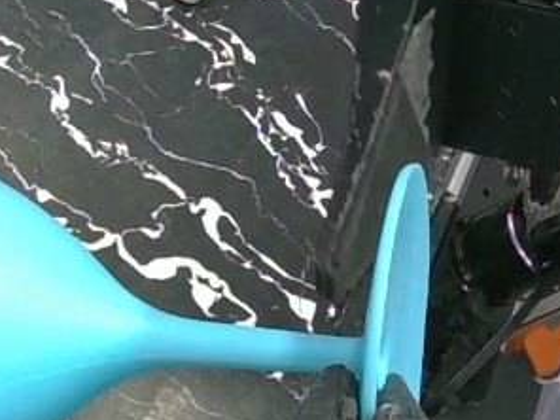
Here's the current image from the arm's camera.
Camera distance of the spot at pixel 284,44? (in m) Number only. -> 0.556
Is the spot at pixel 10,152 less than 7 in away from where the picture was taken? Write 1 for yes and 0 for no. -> 0
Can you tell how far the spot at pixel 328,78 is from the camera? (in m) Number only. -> 0.564
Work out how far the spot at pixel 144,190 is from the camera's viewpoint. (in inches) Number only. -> 18.3
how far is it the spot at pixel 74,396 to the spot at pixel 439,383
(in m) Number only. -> 0.375
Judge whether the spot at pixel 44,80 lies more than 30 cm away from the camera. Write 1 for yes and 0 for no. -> 1
